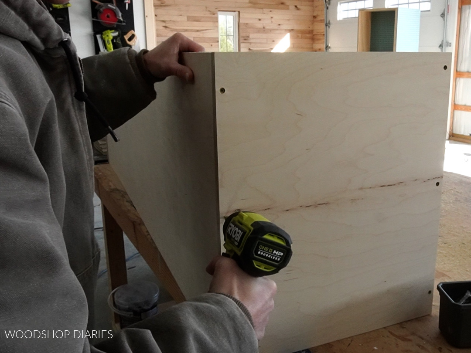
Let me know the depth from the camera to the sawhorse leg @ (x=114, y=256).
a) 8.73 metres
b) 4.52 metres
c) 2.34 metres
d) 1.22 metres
c)

